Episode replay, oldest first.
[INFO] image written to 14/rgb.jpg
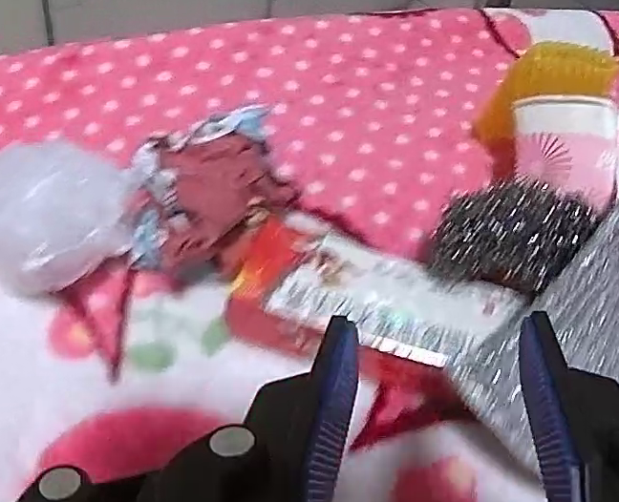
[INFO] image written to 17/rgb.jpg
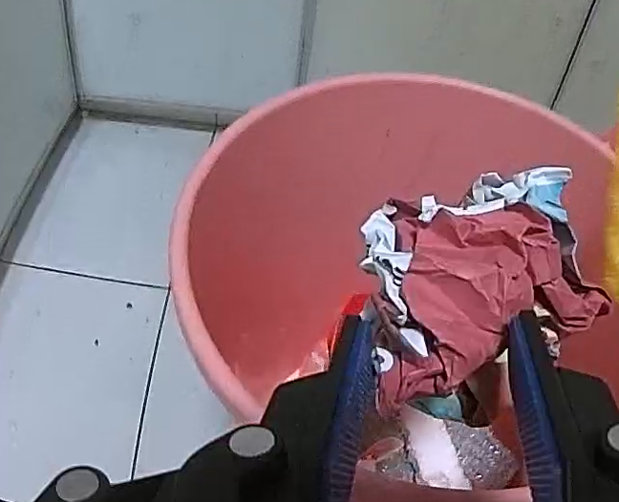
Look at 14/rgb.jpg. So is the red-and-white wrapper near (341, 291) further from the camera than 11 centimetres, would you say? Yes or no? Yes
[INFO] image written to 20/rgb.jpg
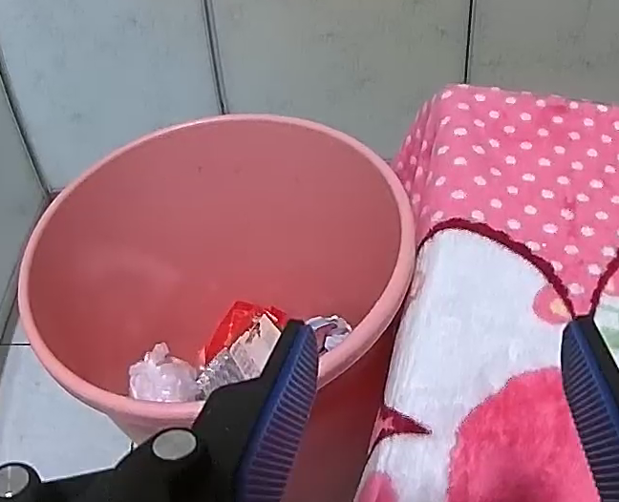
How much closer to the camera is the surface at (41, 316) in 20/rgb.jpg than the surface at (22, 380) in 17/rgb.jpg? 37.5 centimetres
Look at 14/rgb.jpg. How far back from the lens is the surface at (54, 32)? Approximately 77.4 centimetres
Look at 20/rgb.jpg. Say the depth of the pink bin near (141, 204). Approximately 40.0 centimetres
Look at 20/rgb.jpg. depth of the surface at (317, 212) Approximately 40.3 centimetres
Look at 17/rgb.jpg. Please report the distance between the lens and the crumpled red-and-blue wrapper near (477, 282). Approximately 13.4 centimetres
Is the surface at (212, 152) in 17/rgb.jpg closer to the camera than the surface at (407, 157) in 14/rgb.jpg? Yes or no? Yes
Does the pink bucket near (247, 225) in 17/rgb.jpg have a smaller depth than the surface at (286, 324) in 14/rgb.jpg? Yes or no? No
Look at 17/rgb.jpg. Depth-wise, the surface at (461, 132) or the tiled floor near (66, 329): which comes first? The surface at (461, 132)
